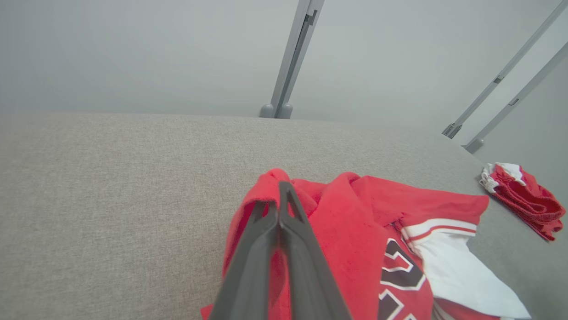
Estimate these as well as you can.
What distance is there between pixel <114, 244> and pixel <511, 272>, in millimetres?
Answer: 462
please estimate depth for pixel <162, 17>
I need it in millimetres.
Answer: 467
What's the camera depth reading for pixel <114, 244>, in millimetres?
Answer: 173
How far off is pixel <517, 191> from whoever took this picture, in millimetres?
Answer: 390
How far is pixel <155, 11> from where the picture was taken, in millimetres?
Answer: 456
